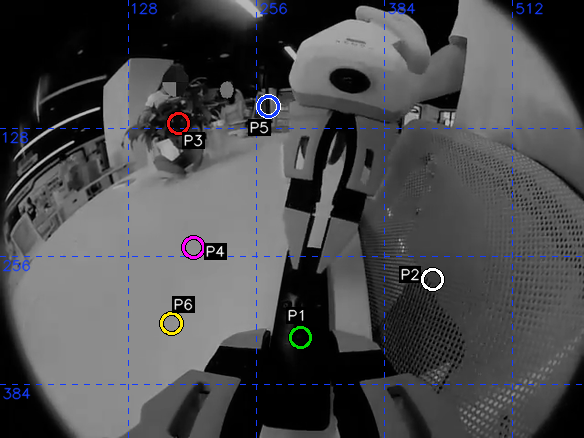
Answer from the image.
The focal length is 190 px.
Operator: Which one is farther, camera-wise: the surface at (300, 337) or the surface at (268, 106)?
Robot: the surface at (268, 106)
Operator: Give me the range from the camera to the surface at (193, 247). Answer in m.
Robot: approx. 0.207 m
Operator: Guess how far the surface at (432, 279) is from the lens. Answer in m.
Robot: approx. 0.126 m
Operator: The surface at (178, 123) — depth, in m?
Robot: approx. 0.440 m
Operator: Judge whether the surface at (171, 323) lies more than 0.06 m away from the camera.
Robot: yes
